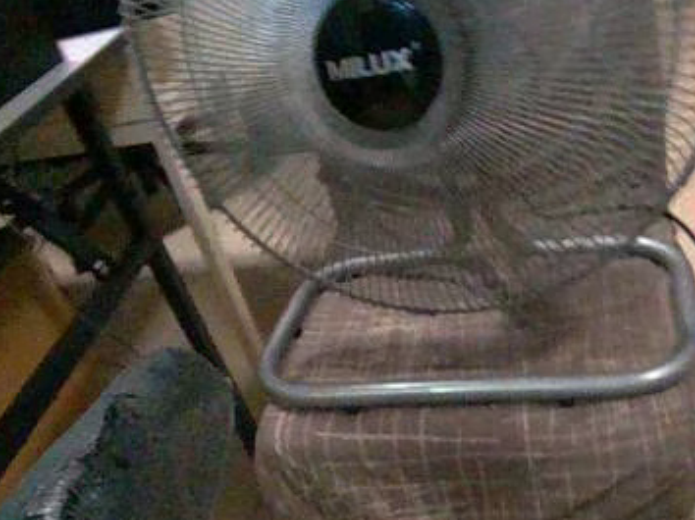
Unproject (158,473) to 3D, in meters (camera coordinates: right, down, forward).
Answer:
(-0.019, 0.021, 0.080)

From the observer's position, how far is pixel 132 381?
87 millimetres

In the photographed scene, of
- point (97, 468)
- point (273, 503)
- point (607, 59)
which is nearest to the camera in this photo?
point (97, 468)

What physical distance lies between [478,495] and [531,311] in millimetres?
161

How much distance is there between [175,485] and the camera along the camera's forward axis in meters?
0.08

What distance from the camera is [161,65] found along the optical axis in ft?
1.92

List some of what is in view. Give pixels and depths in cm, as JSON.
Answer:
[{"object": "fan", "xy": [405, 57], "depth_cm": 49.6}, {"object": "dark-framed side table", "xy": [4, 154], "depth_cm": 65.5}]

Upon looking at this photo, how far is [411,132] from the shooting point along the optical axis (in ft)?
1.71

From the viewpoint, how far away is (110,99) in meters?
0.88

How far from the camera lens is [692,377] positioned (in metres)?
0.58

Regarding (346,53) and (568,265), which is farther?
(568,265)

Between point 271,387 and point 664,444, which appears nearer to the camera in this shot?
point 664,444

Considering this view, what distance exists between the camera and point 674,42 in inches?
18.49

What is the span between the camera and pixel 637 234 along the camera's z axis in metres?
0.55

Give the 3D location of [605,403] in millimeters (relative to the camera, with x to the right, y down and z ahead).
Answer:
(194, 108, 581)

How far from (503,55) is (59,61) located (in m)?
0.48

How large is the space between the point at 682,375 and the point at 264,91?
0.36 metres

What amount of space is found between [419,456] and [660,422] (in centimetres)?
18.2
